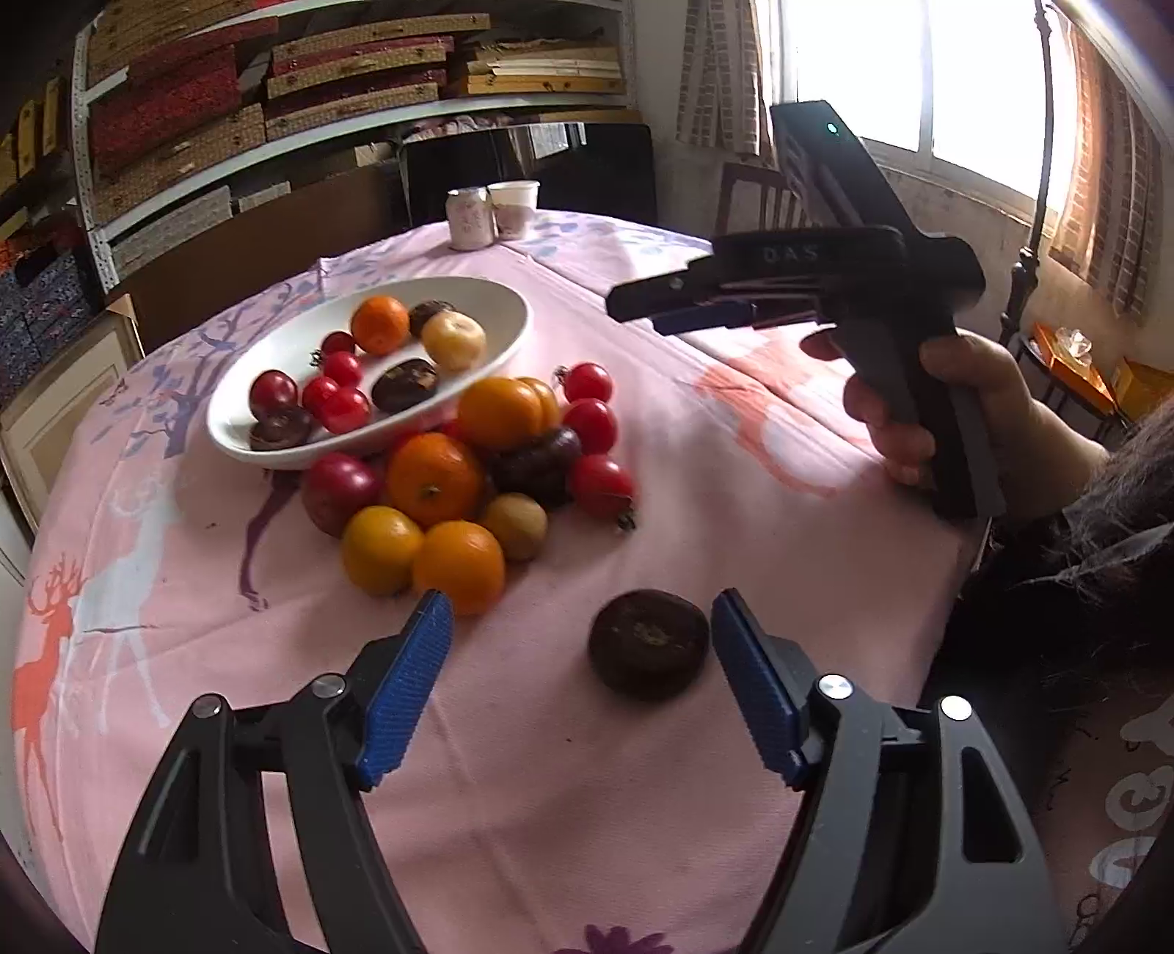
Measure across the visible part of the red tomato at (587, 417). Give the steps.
Actual size ≈ 3.0 cm
Edges: (576, 400), (609, 449)
Size in pixels = √((609 - 576)² + (449 - 400)²) = 59 px
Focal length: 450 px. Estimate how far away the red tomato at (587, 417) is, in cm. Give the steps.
Depth = focal length × actual size / size in pixels = 450 × 3.0 / 59 = 22.9 cm
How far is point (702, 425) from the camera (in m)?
0.25
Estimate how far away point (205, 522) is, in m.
0.21
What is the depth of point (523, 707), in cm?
14.3
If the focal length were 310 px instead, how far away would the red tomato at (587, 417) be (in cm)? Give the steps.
Depth = focal length × actual size / size in pixels = 310 × 3.0 / 59 = 15.8 cm
